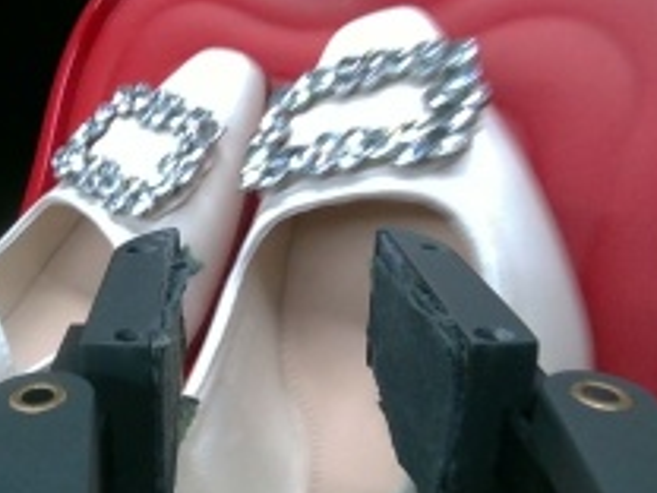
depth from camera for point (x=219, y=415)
approximately 15.7 cm

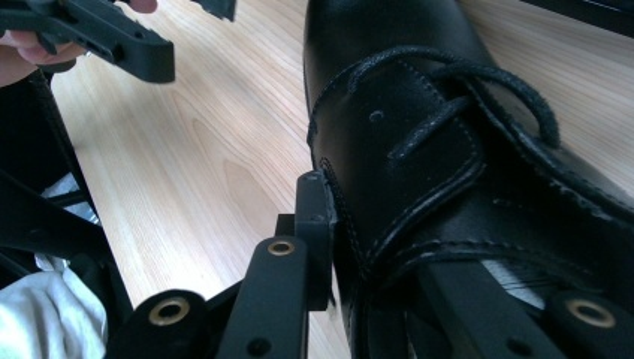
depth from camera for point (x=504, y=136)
approximately 7.5 cm

